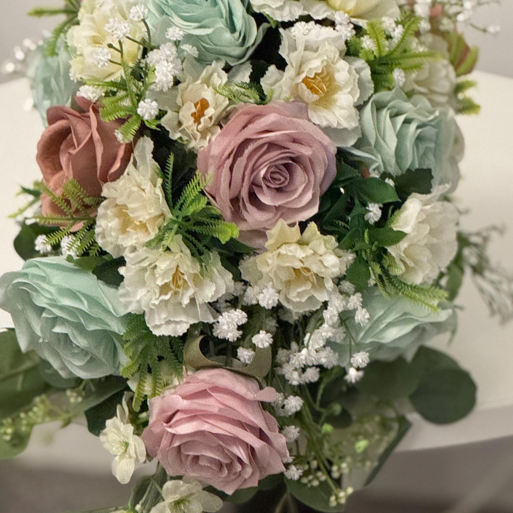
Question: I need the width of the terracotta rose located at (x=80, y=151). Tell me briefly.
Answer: 2.7 in

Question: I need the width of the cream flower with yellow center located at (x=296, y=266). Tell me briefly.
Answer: 2.3 in

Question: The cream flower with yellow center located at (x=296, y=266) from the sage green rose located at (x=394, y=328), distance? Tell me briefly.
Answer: Just about 3.9 in.

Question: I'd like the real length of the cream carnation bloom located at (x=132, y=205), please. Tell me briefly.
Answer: 2.7 in or so.

